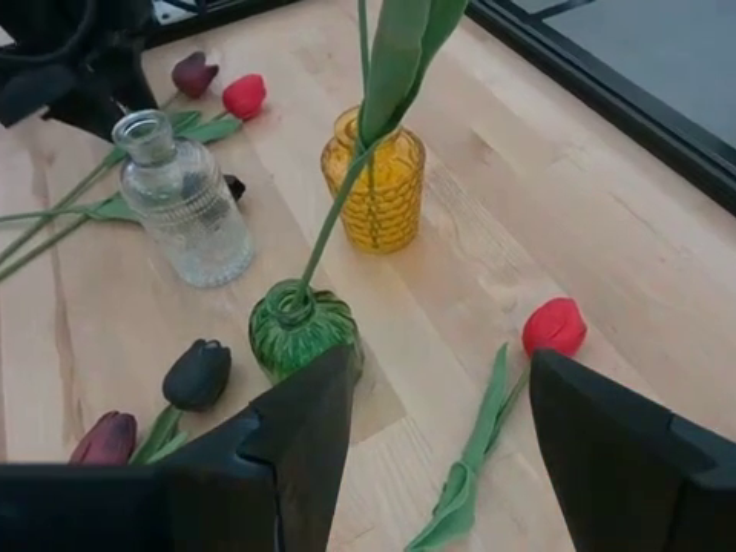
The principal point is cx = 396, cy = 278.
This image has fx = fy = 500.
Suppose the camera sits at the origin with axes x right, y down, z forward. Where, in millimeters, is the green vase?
(-53, 24, 274)
